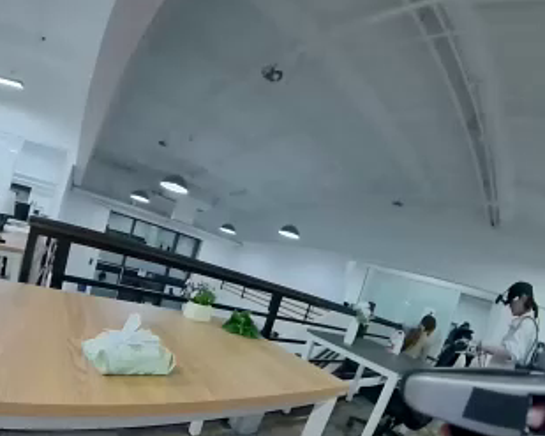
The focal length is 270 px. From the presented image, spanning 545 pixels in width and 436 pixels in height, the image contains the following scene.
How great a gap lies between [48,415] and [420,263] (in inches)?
247.22

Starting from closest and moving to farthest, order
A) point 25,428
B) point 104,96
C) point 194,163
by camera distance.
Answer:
point 25,428, point 104,96, point 194,163

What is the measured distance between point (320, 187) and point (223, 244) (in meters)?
2.904

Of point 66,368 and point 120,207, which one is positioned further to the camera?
point 120,207

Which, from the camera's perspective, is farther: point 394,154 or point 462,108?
point 394,154

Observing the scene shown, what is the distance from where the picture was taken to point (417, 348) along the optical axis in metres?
2.624

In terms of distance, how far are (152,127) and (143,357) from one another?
5.124 meters

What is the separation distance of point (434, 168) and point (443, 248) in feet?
6.770

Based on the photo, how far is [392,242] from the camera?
5.826m

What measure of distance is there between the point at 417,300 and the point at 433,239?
149.7 centimetres

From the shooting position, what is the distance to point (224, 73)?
3489 millimetres

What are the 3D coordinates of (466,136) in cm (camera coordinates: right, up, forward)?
(236.0, 114.1, 309.6)

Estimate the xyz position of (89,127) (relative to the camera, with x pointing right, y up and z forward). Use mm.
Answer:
(-2101, 1202, 2886)

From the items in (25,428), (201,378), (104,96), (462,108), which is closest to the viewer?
(25,428)

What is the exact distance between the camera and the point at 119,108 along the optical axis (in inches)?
168.73

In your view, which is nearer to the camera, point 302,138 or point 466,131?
point 466,131

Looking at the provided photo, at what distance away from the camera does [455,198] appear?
455.7cm

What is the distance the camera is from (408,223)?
559.5 centimetres

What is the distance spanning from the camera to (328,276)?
631.4cm

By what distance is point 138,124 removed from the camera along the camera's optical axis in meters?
4.692

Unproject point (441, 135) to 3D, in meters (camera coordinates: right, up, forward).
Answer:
(2.175, 1.191, 3.368)

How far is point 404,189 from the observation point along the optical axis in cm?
493.6

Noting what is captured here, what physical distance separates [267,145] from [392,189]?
95.83 inches
